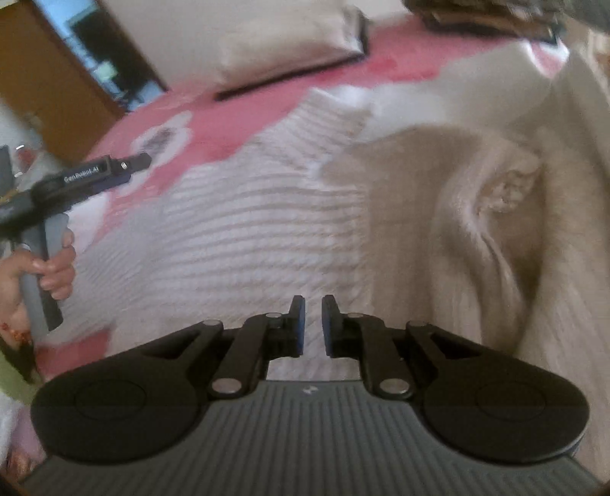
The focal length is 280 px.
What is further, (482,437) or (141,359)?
(141,359)

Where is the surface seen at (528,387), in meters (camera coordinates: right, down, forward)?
(0.052, 0.033, 0.047)

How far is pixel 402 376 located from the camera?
0.059 m

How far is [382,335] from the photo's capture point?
81mm

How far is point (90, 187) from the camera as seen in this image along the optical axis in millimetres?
219

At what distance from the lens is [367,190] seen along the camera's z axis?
0.217 m

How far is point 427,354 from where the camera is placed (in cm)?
6.6

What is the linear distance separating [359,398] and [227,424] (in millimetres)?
28

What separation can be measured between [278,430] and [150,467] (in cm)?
2.6

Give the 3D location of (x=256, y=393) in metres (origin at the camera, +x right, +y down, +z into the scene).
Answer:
(-0.012, 0.031, 0.055)

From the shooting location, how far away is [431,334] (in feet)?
0.258

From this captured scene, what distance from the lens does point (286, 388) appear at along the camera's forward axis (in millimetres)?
58

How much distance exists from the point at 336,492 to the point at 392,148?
0.230 meters

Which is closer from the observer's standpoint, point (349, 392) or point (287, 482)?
point (287, 482)

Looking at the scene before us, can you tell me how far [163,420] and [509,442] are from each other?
0.223ft

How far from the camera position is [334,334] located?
9.6cm

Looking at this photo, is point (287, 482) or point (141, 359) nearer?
point (287, 482)
